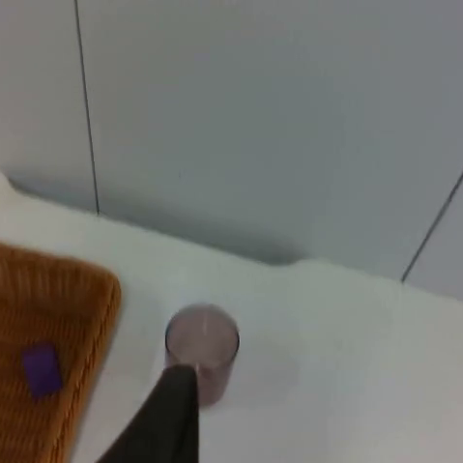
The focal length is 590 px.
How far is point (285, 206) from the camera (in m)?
0.69
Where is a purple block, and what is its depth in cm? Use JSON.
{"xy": [42, 366], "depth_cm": 57.9}
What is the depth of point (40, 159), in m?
0.75
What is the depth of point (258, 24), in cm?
52.7
